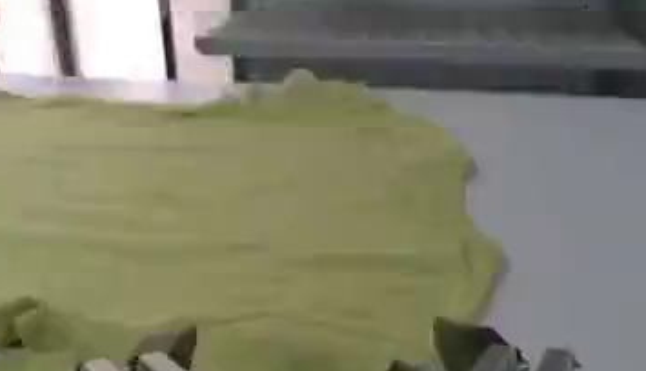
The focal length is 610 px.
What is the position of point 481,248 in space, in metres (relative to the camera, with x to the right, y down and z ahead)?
(0.097, 0.039, 0.372)

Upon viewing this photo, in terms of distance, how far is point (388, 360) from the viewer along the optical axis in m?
0.279

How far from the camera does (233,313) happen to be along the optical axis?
12.39 inches

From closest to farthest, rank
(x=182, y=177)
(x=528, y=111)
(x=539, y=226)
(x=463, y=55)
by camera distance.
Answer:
1. (x=539, y=226)
2. (x=182, y=177)
3. (x=528, y=111)
4. (x=463, y=55)

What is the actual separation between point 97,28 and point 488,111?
5.489 feet

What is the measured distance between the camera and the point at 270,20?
4.558 ft

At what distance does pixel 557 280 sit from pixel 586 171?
0.558 feet

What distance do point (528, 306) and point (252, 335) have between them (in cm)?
14.9

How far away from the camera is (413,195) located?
442mm

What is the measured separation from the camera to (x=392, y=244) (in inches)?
14.93

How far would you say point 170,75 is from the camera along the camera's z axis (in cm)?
120.4

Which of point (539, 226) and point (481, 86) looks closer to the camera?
point (539, 226)

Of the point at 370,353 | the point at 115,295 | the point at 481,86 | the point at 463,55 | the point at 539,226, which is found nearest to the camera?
the point at 370,353

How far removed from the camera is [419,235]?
0.389 m

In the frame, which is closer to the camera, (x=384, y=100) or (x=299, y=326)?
(x=299, y=326)

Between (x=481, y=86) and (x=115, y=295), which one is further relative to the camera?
(x=481, y=86)

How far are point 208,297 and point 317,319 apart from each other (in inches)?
2.52

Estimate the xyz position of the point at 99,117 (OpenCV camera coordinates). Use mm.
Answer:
(-228, -69, 608)

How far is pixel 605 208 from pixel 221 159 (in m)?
0.297

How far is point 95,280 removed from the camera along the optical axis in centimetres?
34.3

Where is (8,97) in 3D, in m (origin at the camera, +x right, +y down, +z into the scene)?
(-0.352, -0.098, 0.664)

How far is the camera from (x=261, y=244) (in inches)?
14.97

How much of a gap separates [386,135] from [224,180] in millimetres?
160
